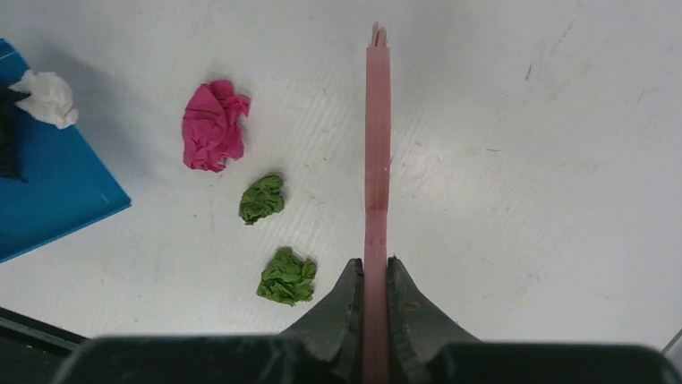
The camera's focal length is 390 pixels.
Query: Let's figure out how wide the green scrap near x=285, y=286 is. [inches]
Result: 1.8
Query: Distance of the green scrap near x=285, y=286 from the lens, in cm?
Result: 35.8
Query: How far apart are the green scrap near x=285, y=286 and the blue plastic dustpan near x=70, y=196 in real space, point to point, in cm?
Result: 17.7
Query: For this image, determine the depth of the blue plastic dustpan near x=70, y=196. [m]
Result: 0.272
